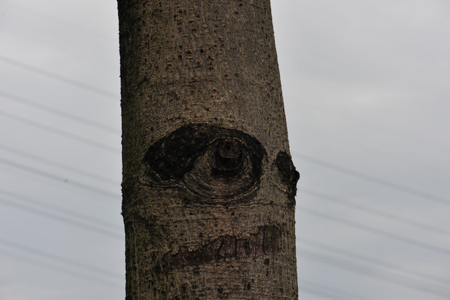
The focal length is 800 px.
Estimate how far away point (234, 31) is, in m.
1.14
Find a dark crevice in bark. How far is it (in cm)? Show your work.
Location: (227, 249)
Opposite edges: (162, 262), (280, 237)
Apparent span = sqrt((280 - 162)**2 + (262 - 237)**2) = 121 px
Real span ~ 15.8 cm
Distance = focal length * real span / apparent span = 800 * 15.8 / 121 = 104.5 cm
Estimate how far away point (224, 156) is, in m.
1.08
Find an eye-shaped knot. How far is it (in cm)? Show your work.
Location: (206, 162)
Opposite edges: (143, 160), (261, 165)
Apparent span = sqrt((261 - 143)**2 + (165 - 160)**2) = 118 px
Real span ~ 16.0 cm
Distance = focal length * real span / apparent span = 800 * 16.0 / 118 = 108.5 cm
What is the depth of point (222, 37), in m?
1.12
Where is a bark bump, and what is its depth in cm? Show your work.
Location: (288, 174)
Opposite edges: (281, 151), (294, 203)
Apparent span = sqrt((294 - 281)**2 + (203 - 151)**2) = 54 px
Real span ~ 7.6 cm
Distance = focal length * real span / apparent span = 800 * 7.6 / 54 = 112.6 cm
